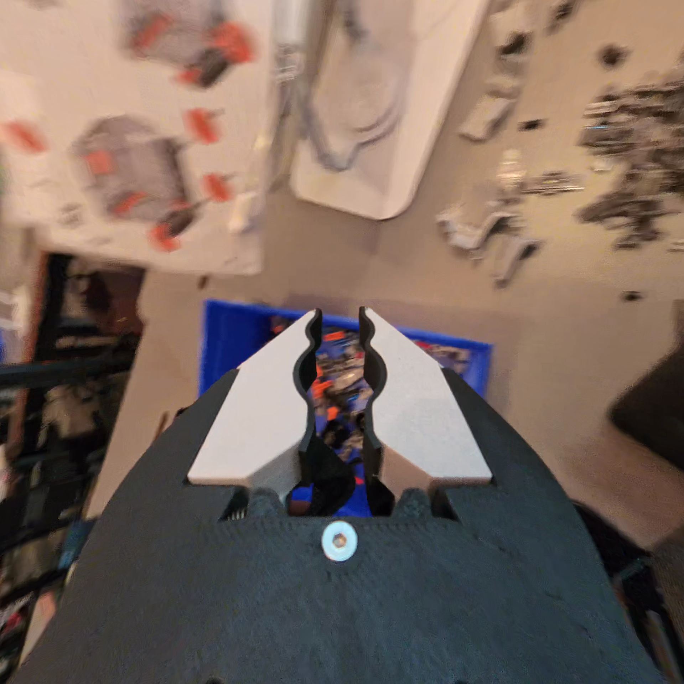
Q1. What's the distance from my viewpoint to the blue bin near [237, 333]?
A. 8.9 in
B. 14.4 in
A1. B

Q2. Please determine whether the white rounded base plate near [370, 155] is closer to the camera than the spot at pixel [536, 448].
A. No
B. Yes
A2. A

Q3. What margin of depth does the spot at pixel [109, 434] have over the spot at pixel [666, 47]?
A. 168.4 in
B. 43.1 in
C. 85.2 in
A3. C

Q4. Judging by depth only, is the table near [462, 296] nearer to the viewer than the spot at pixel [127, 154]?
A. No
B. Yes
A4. A

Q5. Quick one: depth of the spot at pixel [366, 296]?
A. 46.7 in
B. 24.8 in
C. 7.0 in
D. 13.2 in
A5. D

